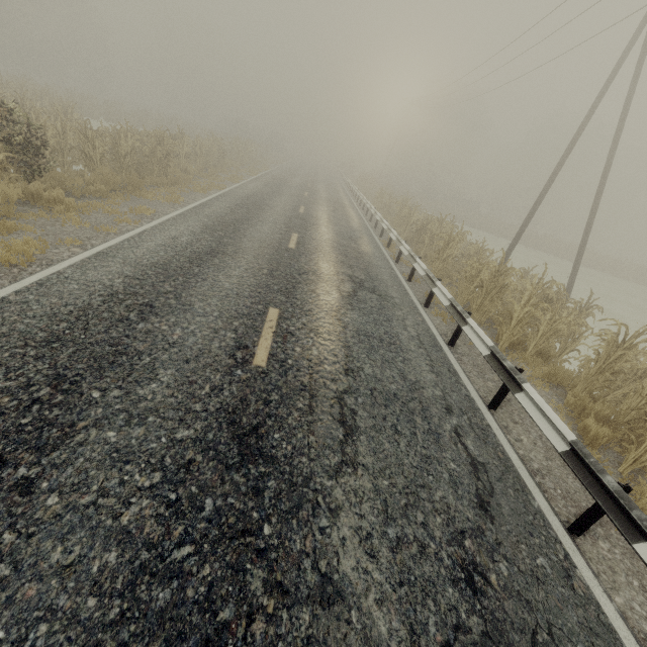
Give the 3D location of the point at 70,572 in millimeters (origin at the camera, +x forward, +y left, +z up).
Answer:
(2076, 1625, -1599)

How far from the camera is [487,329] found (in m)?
8.96

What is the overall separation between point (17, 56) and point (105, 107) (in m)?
16.5

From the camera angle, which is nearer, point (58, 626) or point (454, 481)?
point (58, 626)

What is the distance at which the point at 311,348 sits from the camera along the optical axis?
5.14 metres

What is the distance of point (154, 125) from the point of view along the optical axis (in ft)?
108

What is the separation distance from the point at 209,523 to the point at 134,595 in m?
0.59

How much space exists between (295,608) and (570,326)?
28.9 ft

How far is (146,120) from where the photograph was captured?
104 feet

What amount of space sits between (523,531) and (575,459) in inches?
40.8

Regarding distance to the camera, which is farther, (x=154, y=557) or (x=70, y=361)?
(x=70, y=361)

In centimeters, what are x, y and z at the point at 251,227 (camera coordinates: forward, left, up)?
(1025, 229, 303)

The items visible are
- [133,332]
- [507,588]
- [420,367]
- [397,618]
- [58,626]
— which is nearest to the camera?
[58,626]

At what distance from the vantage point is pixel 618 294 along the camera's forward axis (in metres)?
26.3

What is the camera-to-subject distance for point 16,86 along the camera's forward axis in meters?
17.7

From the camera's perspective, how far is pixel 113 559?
2.19m

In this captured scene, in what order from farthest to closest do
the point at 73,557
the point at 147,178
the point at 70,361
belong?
the point at 147,178, the point at 70,361, the point at 73,557

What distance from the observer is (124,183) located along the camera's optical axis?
35.4ft

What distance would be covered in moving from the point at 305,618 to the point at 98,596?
1.33m

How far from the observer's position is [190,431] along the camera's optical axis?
322 centimetres

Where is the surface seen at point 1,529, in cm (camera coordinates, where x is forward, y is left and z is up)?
(218, 217, -138)

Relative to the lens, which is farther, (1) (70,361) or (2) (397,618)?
(1) (70,361)
